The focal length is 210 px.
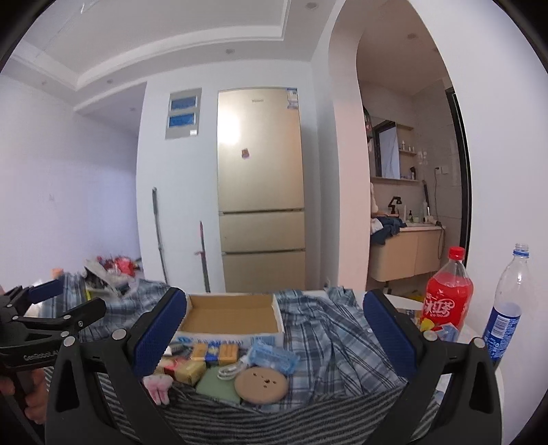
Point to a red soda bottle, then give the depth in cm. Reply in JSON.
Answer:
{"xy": [447, 294], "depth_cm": 23.4}

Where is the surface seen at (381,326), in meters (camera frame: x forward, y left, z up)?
(0.081, -0.050, -0.045)

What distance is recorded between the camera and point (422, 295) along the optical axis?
1.83m

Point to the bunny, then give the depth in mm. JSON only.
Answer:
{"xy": [158, 389], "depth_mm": 193}

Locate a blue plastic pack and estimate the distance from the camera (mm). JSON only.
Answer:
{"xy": [272, 358], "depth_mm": 306}

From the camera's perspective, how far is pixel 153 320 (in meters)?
0.07

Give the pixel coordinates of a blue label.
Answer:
(501,333)

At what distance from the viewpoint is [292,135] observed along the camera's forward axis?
1.22 m

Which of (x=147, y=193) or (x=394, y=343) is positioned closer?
(x=394, y=343)

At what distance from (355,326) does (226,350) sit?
0.26 metres

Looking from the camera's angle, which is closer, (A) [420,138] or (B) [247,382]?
(B) [247,382]

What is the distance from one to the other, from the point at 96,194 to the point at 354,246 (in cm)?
343.0

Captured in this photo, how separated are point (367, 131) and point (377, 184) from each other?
0.60m

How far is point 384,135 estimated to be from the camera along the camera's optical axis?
184.2cm

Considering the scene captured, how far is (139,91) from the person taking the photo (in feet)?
5.71

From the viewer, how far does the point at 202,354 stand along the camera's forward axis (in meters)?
0.32

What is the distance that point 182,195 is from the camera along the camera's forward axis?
1.73 m

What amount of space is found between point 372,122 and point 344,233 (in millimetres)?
1239

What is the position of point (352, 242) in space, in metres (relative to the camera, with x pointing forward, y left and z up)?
(1.407, -0.559, -0.095)

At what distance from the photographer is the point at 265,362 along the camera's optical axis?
30.4 centimetres

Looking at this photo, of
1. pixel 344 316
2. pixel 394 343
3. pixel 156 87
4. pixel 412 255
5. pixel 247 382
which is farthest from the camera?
pixel 156 87
